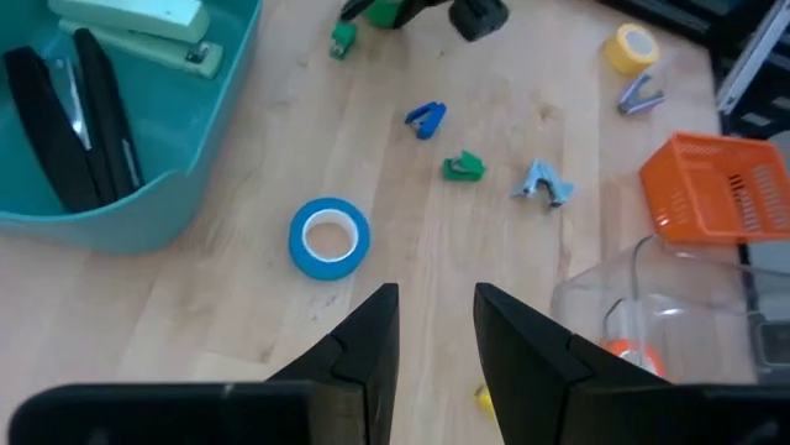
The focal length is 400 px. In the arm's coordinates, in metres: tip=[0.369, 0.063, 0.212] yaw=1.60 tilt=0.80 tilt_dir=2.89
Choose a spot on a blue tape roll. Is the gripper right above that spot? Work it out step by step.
Blue tape roll: at (325, 210)
Going straight down, the gripper lands at: (336, 362)
Error right in the picture ≈ -0.018 m
Error up in the picture ≈ 0.110 m
Picture right, in the arm's axes = (cos(yaw), sin(yaw)) = (cos(1.60), sin(1.60)) = (-0.029, 1.000)
Picture up, in the arm's axes = (-sin(yaw), cos(yaw)) = (-1.000, -0.029)
Move = error right × picture right + error up × picture up = -0.018 × (-0.029, 1.000) + 0.110 × (-1.000, -0.029) = (-0.109, -0.021) m
New position = tip + move = (0.369, 0.063) + (-0.109, -0.021) = (0.260, 0.042) m
Length of the move = √((-0.109)² + (-0.021)²) = 0.111 m
Lined up (within 0.02 m)? 0.111 ≥ 0.02, so no
